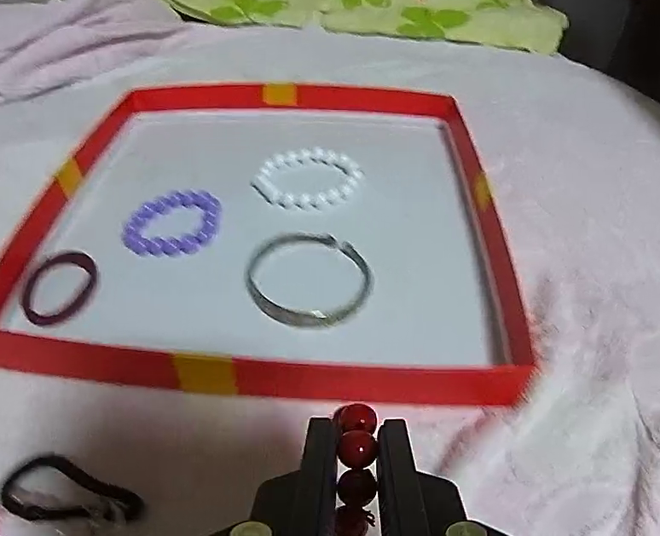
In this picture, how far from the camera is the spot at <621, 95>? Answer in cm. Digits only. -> 56
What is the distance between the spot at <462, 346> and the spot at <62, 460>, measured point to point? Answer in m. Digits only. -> 0.19
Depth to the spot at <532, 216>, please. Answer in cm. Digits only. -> 34
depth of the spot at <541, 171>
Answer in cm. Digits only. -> 39
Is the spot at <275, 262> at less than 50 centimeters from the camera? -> yes
